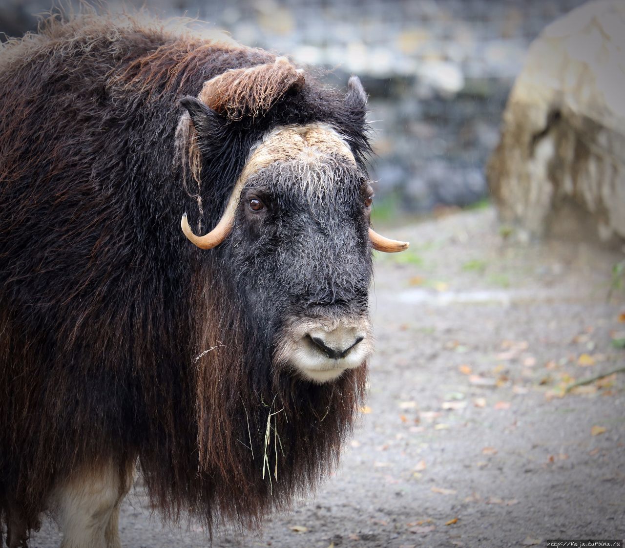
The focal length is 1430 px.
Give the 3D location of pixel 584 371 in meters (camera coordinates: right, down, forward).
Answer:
(2.16, 0.78, 11.37)

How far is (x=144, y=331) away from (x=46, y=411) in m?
0.50

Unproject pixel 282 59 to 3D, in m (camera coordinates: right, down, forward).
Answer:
(-0.12, -0.90, 5.99)

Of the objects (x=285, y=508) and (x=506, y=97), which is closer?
(x=285, y=508)

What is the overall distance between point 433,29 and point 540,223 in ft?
30.6

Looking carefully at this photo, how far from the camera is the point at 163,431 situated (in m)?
6.07

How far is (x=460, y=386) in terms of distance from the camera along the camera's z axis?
37.8 feet

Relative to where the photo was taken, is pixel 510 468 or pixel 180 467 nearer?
pixel 180 467

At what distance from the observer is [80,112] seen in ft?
19.4

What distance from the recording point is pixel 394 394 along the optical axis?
450 inches

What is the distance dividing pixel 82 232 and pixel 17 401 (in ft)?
2.41

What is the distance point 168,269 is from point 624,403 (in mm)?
4933

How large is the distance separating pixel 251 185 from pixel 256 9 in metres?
20.7

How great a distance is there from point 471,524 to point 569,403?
327cm

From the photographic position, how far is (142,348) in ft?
19.0

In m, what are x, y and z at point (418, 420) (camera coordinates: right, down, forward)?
(0.78, 1.07, 10.45)

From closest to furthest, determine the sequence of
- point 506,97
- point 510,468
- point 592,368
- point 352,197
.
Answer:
point 352,197, point 510,468, point 592,368, point 506,97

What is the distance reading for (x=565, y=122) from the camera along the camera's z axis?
15508mm

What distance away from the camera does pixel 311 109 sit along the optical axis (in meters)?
5.87

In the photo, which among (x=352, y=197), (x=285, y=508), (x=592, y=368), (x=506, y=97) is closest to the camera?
(x=352, y=197)

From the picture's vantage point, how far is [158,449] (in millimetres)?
6078

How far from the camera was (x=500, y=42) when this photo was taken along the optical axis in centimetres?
2578

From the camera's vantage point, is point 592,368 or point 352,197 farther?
point 592,368
